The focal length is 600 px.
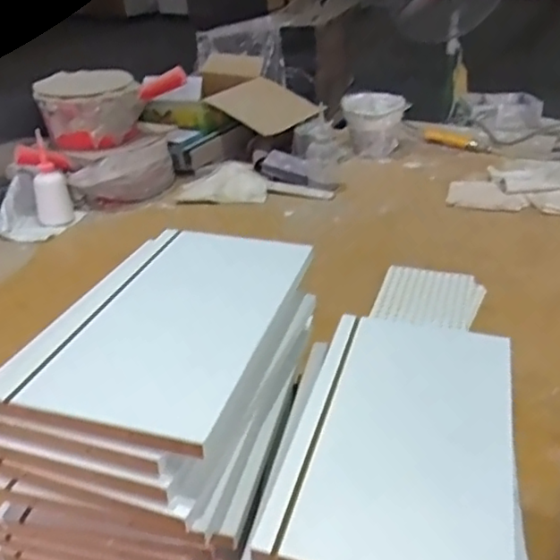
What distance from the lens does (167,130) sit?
4.197 feet

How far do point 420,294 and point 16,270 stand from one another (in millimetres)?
644

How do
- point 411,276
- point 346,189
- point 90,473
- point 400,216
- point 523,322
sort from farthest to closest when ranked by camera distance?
point 346,189, point 400,216, point 411,276, point 523,322, point 90,473

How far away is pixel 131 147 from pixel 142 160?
35mm

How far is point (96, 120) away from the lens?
3.744 feet

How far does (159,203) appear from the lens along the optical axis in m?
1.16

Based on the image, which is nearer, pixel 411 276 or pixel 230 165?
pixel 411 276

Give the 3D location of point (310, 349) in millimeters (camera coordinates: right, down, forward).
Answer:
(27, 61, 523)

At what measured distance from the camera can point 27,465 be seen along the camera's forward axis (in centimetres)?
36.2

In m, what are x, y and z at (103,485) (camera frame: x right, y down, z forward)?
(-0.102, 0.119, 0.345)

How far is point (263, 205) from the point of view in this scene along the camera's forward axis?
3.694 ft

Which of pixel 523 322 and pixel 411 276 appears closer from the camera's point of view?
pixel 523 322

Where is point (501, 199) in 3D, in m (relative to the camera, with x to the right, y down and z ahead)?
(0.406, -0.148, 1.090)

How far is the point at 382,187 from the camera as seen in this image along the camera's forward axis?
1153mm

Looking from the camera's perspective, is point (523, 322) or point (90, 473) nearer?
point (90, 473)

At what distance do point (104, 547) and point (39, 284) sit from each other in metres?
0.64

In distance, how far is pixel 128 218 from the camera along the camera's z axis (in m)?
1.11

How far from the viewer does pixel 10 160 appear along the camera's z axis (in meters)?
1.18

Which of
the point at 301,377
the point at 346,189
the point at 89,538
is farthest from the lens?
the point at 346,189

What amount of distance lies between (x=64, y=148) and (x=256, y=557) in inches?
39.85

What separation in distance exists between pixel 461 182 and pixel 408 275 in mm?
368

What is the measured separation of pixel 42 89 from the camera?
3.942ft

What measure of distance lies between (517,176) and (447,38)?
1563 mm
